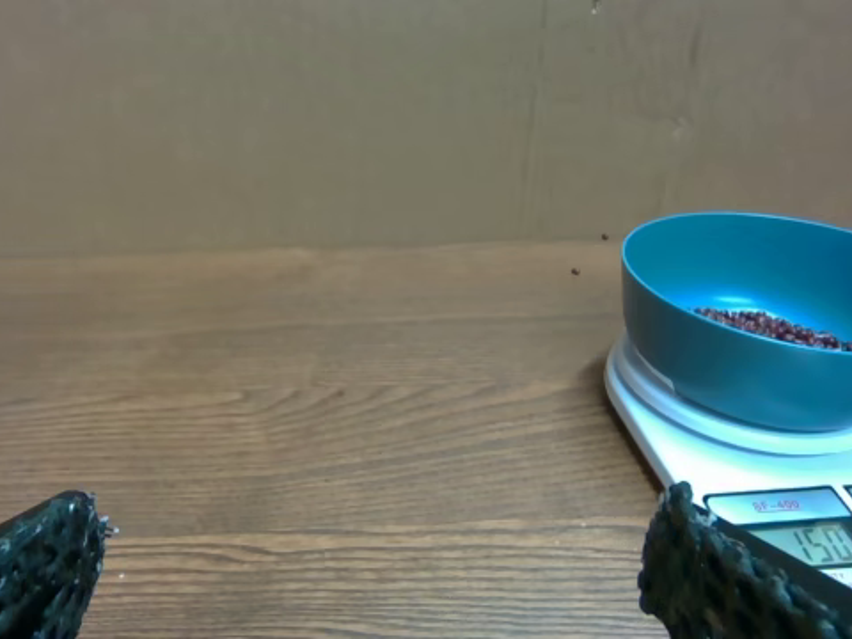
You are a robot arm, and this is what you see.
### Along the line the hand is pointing, how far ahead of the fingertips does the bowl at [781, 320] lie in inches?
10.5in

### fingertips—the scale at [808, 524] distance in inches?
10.8in

### Exercise: find the lateral displacement from the fingertips to the bowl at [781, 320]. Report lengths in inches.
right 10.2in

